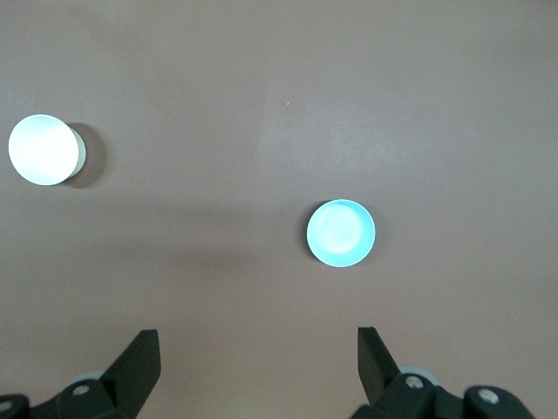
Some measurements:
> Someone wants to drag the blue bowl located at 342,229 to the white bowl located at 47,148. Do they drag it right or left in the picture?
left
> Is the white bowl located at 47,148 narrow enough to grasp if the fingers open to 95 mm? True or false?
false
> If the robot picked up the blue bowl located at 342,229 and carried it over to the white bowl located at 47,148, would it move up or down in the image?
up
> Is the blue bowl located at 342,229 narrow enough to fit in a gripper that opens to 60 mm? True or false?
false
